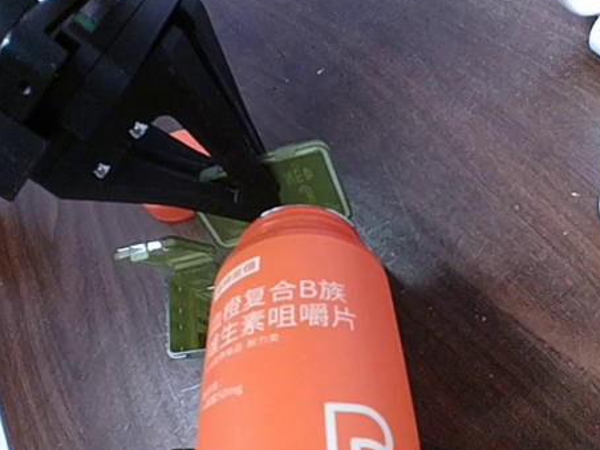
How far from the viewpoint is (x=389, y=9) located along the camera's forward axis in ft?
0.89

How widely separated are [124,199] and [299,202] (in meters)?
0.06

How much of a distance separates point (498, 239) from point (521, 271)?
17 millimetres

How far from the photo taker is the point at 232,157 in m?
0.14

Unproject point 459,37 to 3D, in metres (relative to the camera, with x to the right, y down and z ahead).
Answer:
(0.094, -0.111, 0.239)

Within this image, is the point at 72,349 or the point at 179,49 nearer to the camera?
the point at 179,49

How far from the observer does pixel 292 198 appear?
16.8 cm

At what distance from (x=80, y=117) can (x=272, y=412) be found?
0.08 meters

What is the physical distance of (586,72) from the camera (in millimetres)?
200

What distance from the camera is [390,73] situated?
0.24 meters

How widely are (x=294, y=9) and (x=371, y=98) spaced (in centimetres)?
12.0

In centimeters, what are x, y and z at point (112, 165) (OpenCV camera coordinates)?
(-5.9, -1.9, 13.4)

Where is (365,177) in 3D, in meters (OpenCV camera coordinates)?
(0.031, -0.023, 0.214)

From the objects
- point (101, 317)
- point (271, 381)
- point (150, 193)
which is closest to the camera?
point (271, 381)

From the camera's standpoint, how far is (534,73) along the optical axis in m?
0.21

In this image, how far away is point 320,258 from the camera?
0.11 m

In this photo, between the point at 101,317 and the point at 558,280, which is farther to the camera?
the point at 101,317

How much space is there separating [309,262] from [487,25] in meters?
0.21

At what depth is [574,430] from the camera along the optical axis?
131mm

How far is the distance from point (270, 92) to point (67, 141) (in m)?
0.17

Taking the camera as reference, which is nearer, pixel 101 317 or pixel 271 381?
pixel 271 381

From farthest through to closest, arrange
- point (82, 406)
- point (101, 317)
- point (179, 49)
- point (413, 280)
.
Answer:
point (101, 317) → point (82, 406) → point (413, 280) → point (179, 49)

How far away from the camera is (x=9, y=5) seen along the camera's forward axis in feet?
0.30
